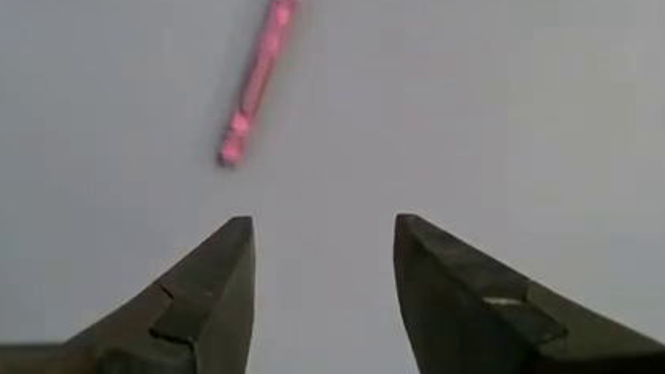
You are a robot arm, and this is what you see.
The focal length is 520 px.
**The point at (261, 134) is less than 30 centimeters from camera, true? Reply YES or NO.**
YES

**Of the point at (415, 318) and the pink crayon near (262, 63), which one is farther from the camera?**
The pink crayon near (262, 63)

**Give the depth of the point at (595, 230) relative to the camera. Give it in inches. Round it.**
12 inches

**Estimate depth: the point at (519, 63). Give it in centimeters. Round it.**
27 centimeters

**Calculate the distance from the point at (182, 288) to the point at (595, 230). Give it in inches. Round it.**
12 inches

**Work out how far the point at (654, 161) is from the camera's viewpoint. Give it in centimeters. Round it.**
33 centimeters

